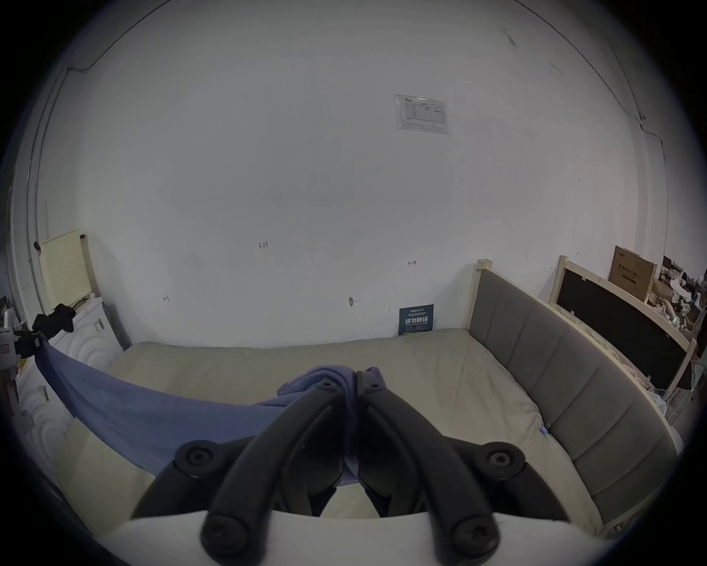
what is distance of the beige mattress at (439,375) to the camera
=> 68.0 centimeters.
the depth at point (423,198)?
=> 77.5 centimeters.
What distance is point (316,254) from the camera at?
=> 82.0 centimeters.
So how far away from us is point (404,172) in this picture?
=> 72.9 centimeters.
